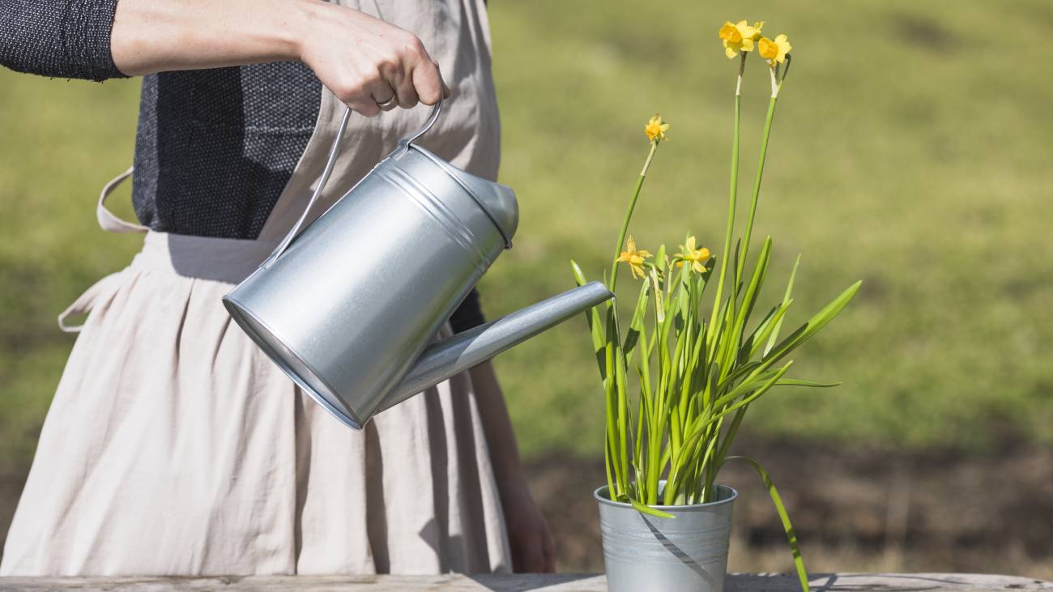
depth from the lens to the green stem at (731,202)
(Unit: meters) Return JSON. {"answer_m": 1.29}
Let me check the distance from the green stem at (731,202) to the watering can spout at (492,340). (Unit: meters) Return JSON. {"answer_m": 0.20}
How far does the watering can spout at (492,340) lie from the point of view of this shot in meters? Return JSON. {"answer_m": 1.30}
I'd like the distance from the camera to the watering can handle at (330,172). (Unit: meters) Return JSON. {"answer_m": 1.30}
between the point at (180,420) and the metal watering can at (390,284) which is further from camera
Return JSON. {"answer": "point at (180,420)"}
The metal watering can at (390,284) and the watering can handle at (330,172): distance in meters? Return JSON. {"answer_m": 0.11}
